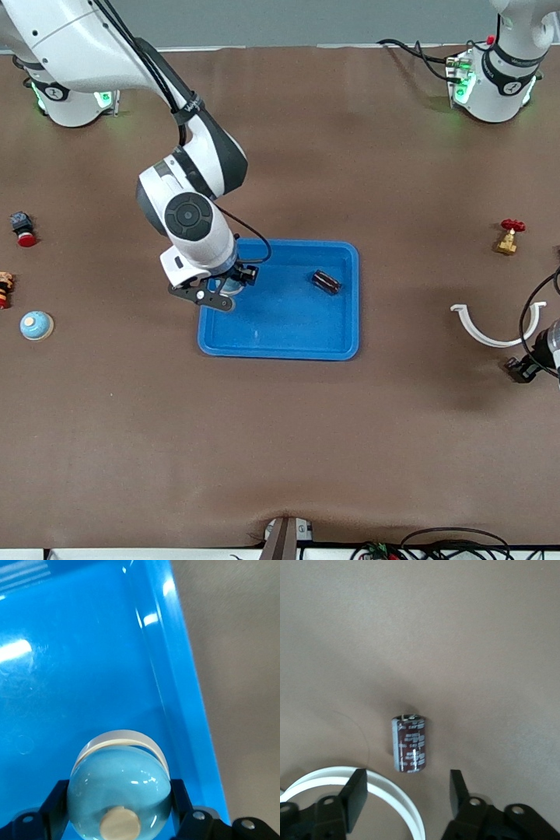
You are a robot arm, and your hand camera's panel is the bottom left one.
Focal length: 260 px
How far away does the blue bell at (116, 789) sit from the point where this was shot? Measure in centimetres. Looks like 12.4 centimetres.
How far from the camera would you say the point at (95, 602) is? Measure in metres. 0.176 metres from the camera.
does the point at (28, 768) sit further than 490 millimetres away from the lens nope
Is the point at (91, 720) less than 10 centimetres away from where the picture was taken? nope
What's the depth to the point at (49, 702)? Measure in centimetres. About 19.4 centimetres from the camera.
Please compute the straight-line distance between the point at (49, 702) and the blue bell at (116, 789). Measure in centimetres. Estimated: 9.9 centimetres.
